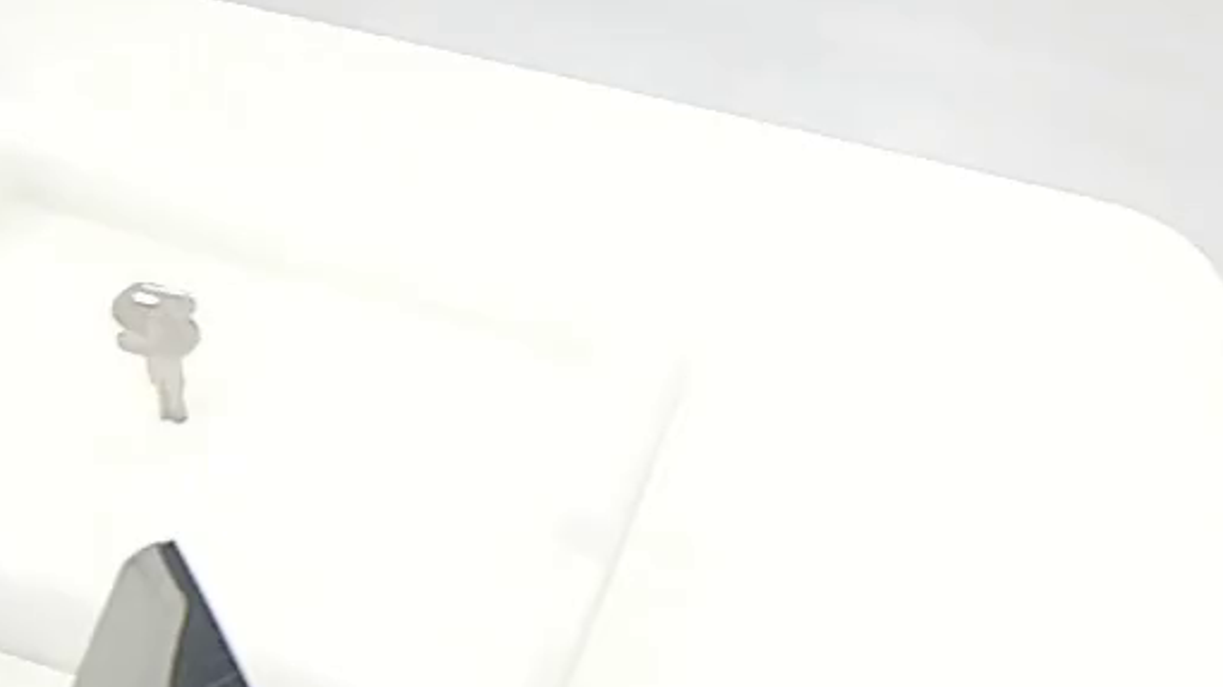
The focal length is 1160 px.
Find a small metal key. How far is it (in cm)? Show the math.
Pixel: (159, 317)
Edge pixels: (144, 283), (186, 418)
Size in the image = sqrt((186 - 144)^2 + (418 - 283)^2) = 141 px
True size: about 4.2 cm
Depth = focal length * true size / size in the image = 1160 * 4.2 / 141 = 34.6 cm
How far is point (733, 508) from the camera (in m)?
0.358
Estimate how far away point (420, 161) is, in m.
0.430
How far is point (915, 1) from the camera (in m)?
1.753
